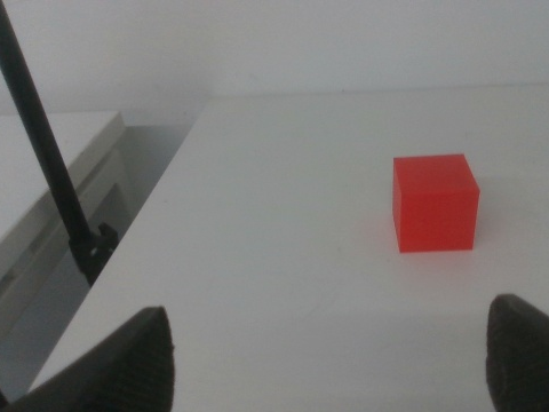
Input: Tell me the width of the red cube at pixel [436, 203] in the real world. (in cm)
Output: 5.5 cm, roughly.
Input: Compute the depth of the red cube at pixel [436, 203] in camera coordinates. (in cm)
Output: 33.9 cm or so.
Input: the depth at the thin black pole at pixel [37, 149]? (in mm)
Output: 431 mm from the camera.
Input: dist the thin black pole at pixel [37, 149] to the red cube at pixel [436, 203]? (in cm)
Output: 32.8 cm or so.
